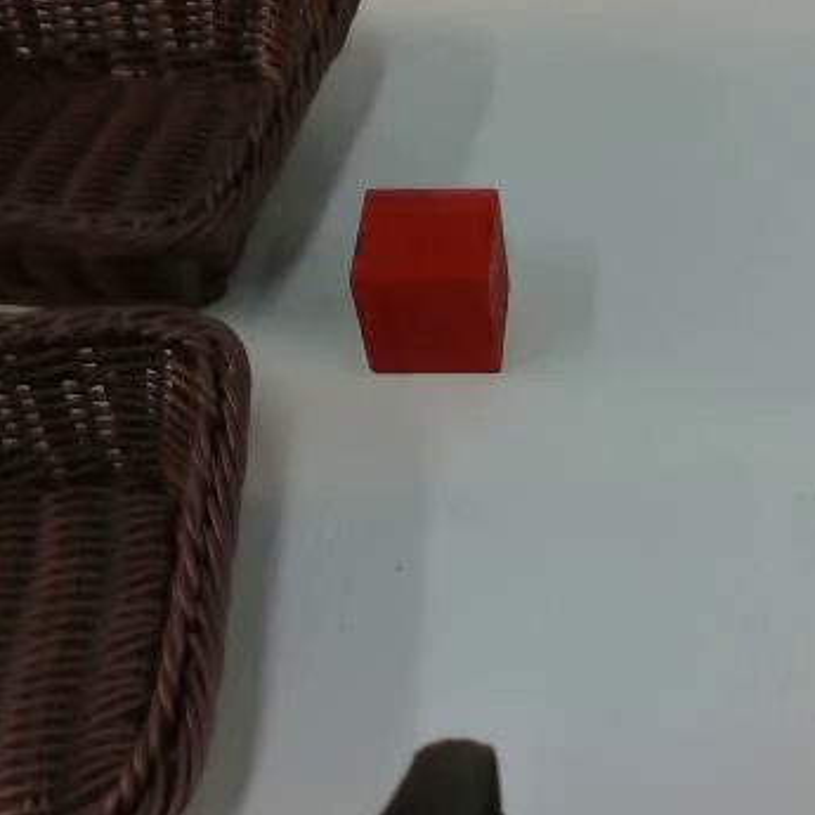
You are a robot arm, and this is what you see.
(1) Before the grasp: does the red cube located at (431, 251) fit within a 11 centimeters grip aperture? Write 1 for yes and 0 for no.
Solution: 1
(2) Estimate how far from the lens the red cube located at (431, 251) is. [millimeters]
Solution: ~502 millimeters
